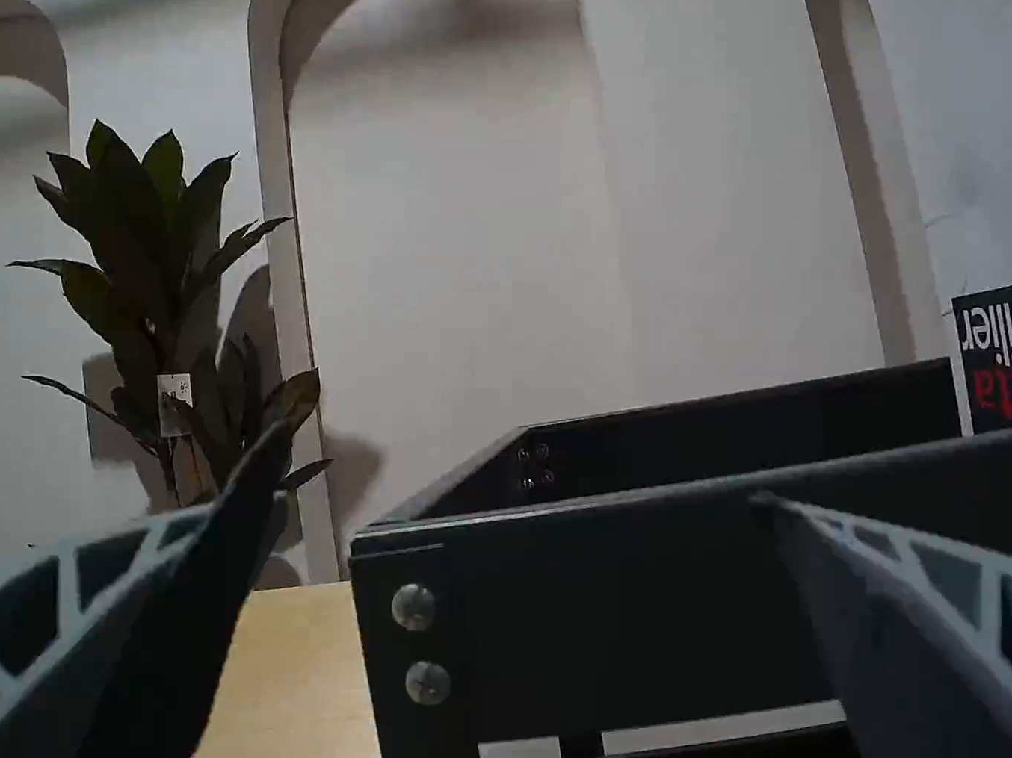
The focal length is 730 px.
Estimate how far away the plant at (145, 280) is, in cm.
147.1
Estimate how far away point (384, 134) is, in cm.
183.0
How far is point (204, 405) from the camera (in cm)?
148.0
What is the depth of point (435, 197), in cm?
180.3
